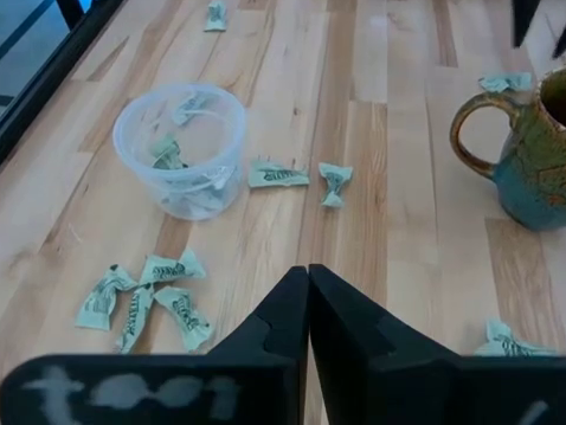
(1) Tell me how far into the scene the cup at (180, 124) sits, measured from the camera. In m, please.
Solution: 0.352
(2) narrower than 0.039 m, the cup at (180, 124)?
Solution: No
